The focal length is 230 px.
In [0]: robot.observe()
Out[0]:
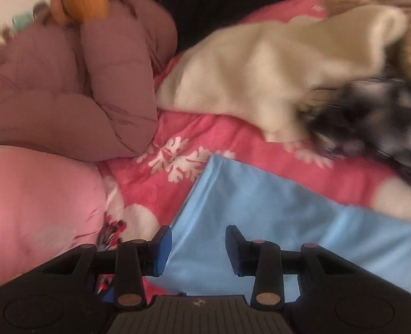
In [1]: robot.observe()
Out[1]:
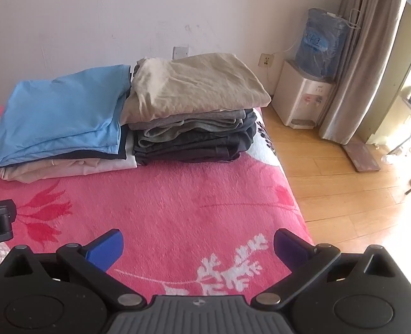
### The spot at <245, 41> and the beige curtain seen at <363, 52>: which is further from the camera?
the spot at <245, 41>

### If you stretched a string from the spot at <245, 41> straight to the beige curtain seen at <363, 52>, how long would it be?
~70.8 cm

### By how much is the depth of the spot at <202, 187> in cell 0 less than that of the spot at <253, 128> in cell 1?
15.9 cm

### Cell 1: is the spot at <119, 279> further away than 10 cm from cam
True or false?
true

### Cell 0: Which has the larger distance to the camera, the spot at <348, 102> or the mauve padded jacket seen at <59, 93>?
the mauve padded jacket seen at <59, 93>

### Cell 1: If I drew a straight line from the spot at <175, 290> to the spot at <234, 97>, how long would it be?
~31.9 cm

